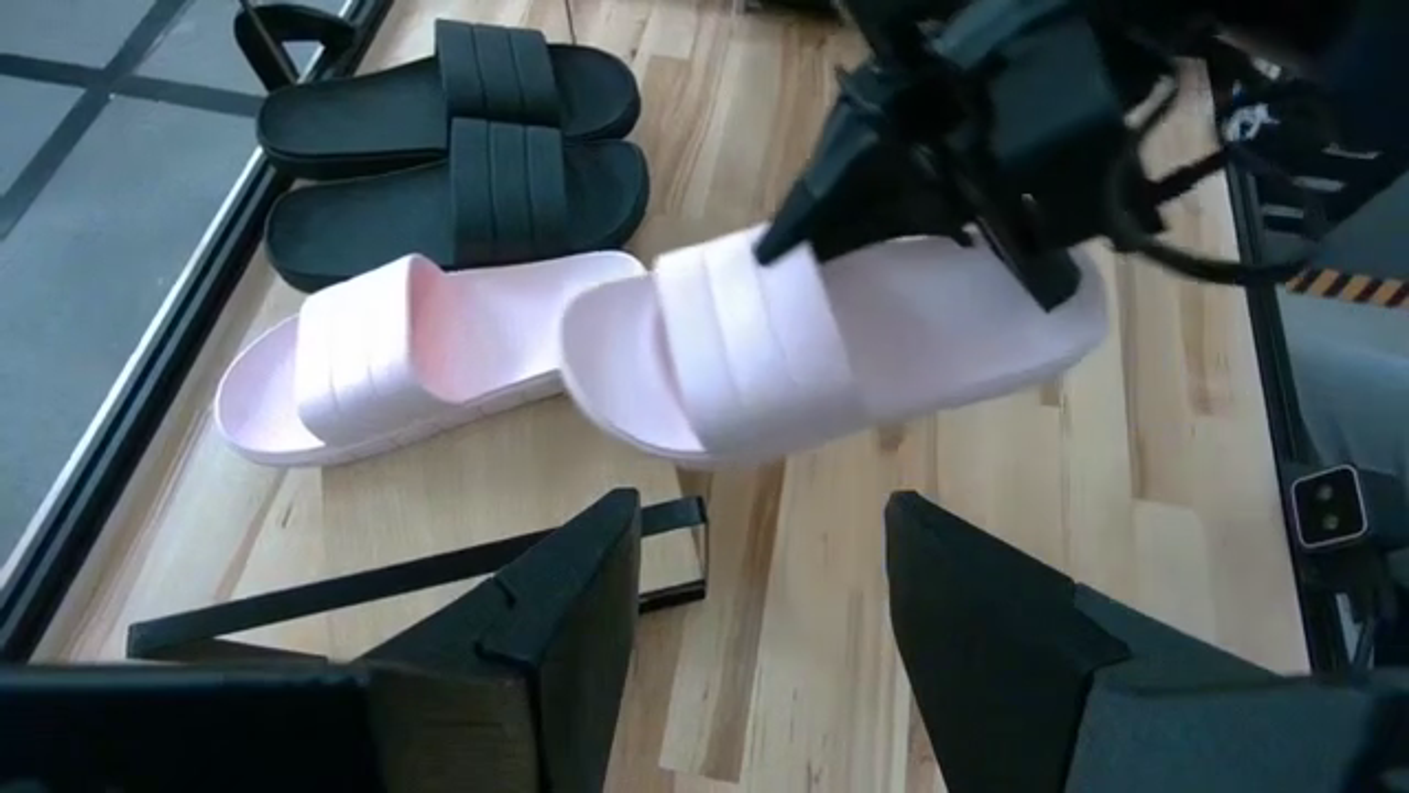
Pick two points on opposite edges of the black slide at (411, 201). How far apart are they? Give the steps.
Actual size ≈ 23.9 cm
Edge pixels: (270, 220), (645, 170)
Apparent size = √((645 - 270)² + (220 - 170)²) = 378 px
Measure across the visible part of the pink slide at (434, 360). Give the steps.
Actual size ≈ 9.9 cm
Edge pixels: (400, 261), (456, 424)
Apparent size = √((456 - 400)² + (424 - 261)²) = 172 px
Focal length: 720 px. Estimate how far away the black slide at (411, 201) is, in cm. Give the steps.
Distance = focal length × actual size / apparent size = 720 × 23.9 / 378 = 45.5 cm
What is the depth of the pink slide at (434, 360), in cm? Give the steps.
Distance = focal length × actual size / apparent size = 720 × 9.9 / 172 = 41.4 cm
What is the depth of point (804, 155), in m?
0.579
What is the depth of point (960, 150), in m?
0.247
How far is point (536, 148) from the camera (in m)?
0.443
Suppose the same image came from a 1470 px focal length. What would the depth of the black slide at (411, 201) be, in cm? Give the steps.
Distance = focal length × actual size / apparent size = 1470 × 23.9 / 378 = 92.9 cm
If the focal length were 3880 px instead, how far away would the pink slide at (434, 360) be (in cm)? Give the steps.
Distance = focal length × actual size / apparent size = 3880 × 9.9 / 172 = 223.3 cm
